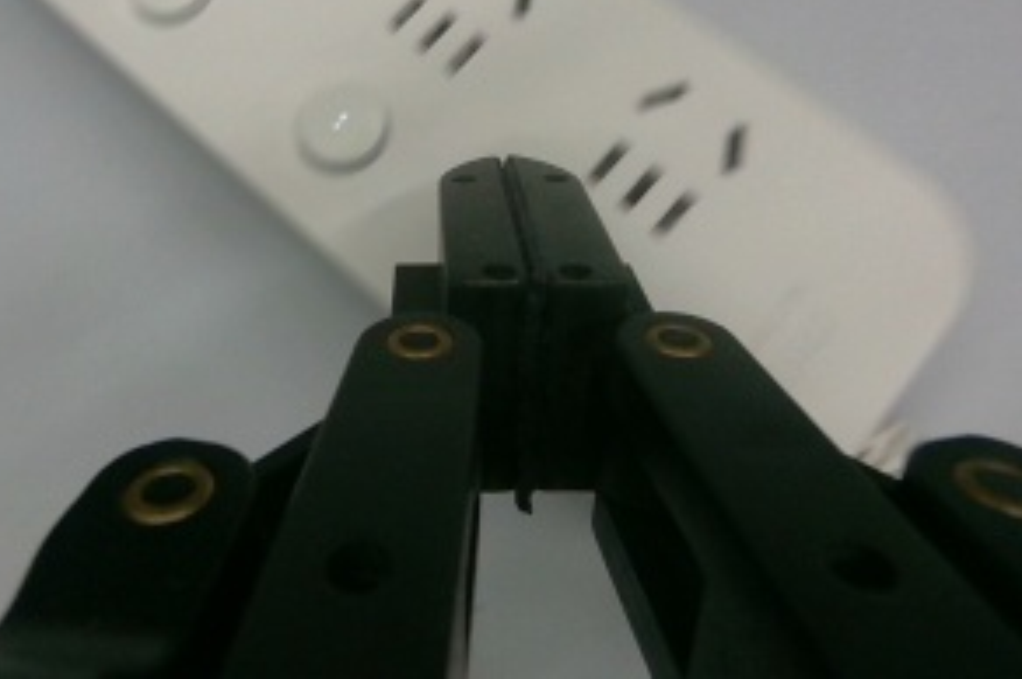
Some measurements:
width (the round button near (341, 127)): 1.5 cm.
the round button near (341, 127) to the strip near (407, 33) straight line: 2.1 cm.
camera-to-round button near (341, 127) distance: 12.5 cm.
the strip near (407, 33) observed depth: 13.0 cm.
